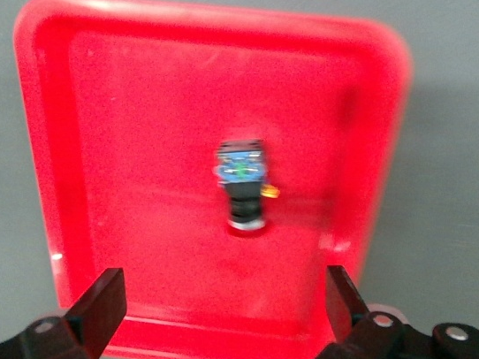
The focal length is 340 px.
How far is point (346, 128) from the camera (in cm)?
26.5
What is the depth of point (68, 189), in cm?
29.0
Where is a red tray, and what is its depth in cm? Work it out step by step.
Pixel: (96, 119)
Edges: (35, 172), (377, 201)
Size in the image = √((377 − 35)² + (201 − 172)²) = 343 px
Physical size ≈ 27.2 cm
Distance from the camera = focal length × physical size ÷ size in the image = 340 × 27.2 ÷ 343 = 27.0 cm
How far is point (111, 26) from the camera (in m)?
0.24
